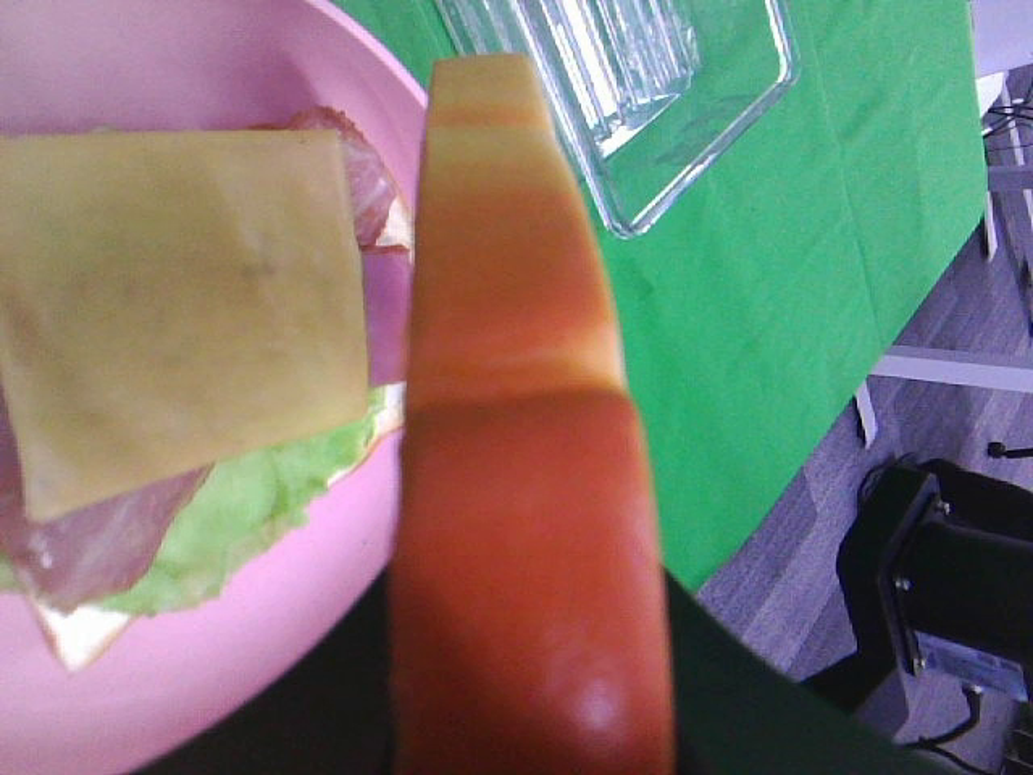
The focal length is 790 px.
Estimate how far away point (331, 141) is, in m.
0.211
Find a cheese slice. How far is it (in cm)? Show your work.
Pixel: (184, 322)
Edge pixels: (168, 132), (190, 467)
Span in the image = √((190 - 168)² + (467 - 132)²) = 336 px
Physical span ≈ 8.0 cm
Distance = focal length · physical span / span in the image = 790 · 8.0 / 336 = 18.8 cm
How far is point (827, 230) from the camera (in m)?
0.457
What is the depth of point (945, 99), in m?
0.545
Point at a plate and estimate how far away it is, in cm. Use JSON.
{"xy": [102, 63], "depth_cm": 19.8}
